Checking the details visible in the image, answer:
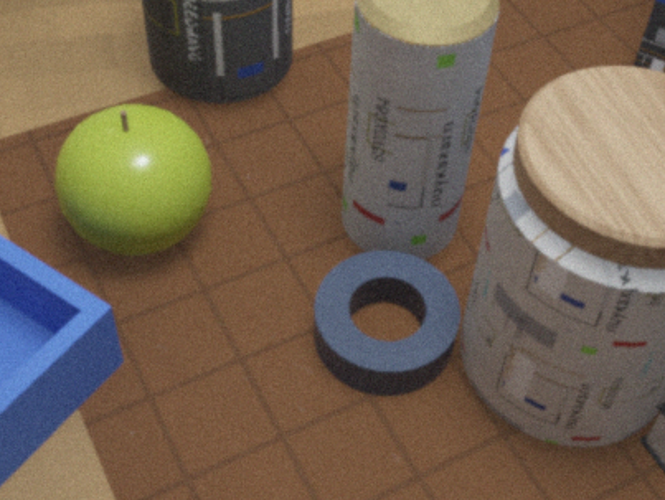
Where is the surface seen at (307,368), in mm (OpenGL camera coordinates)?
(-10, -48, -419)

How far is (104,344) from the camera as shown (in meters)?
0.398

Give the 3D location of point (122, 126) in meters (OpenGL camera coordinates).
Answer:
(-0.084, 0.050, -0.412)

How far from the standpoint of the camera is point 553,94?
337 mm

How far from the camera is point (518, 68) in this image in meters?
0.537

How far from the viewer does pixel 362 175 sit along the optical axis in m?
0.416

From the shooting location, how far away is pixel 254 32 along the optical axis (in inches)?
18.71

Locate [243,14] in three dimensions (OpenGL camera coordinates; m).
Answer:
(-0.041, 0.108, -0.464)

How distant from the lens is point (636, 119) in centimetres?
33.1

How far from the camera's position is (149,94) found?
1.688 feet

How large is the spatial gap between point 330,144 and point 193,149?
0.092 meters

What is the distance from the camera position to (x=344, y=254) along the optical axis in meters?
0.456

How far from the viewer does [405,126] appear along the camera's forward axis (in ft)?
1.252
